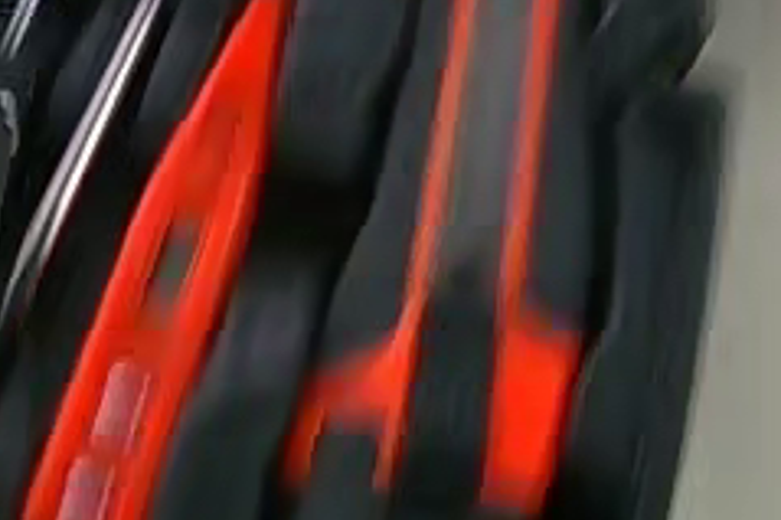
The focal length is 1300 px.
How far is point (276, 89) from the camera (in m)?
0.21
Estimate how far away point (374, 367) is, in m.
0.18
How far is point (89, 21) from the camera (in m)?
0.22
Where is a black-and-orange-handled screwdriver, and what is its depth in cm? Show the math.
Position in the image: (455, 312)
Edge pixels: (390, 145), (594, 204)
Size in the image = √((594 - 390)² + (204 - 145)²) = 212 px
Physical size ≈ 3.2 cm
Depth = focal length · physical size / size in the image = 1300 · 3.2 / 212 = 19.6 cm
